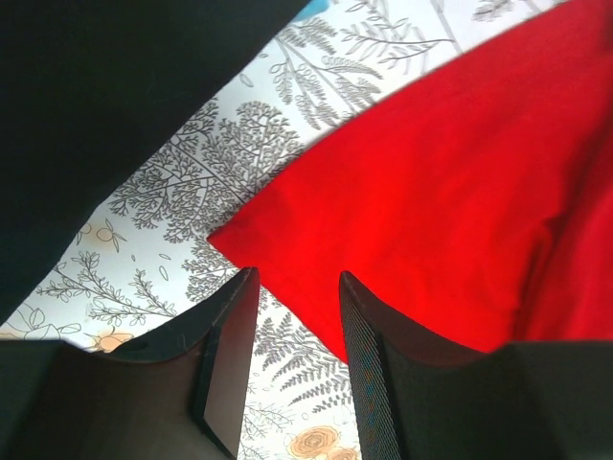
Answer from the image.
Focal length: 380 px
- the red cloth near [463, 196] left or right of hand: right
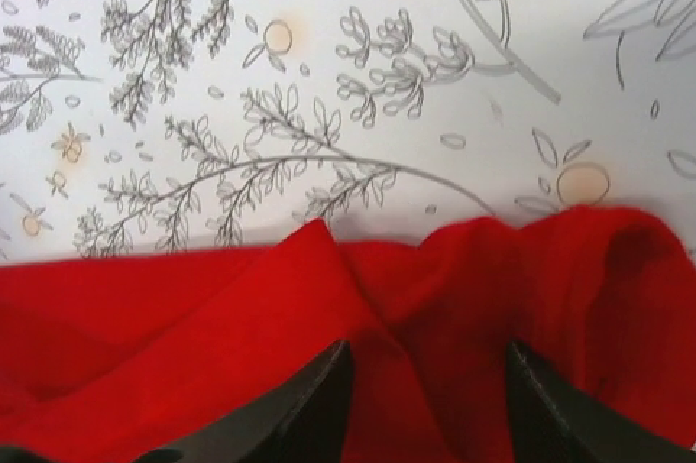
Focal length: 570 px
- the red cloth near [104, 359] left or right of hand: left
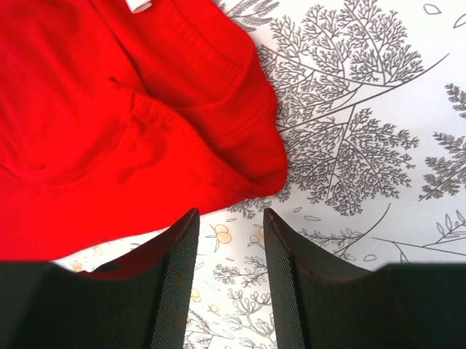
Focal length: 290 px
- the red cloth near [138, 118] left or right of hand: left
